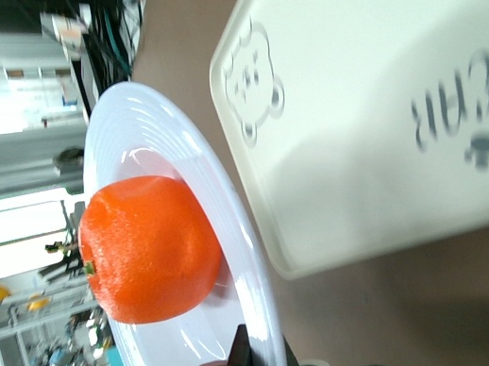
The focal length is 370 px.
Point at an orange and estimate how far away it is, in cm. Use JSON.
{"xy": [150, 251], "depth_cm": 15.5}
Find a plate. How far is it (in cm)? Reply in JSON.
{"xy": [140, 134], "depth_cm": 17.1}
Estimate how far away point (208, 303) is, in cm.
20.6
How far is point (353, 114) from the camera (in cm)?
27.9
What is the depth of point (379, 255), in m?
0.293
